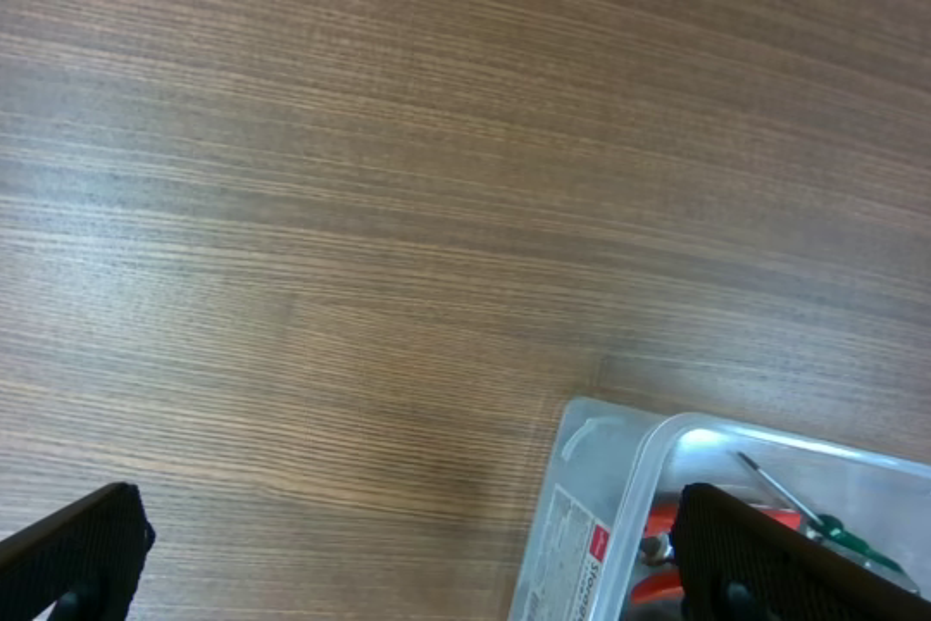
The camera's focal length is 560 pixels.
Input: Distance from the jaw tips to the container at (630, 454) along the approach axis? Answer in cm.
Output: 9
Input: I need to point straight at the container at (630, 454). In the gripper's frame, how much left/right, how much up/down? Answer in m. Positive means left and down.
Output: (-0.08, 0.07)
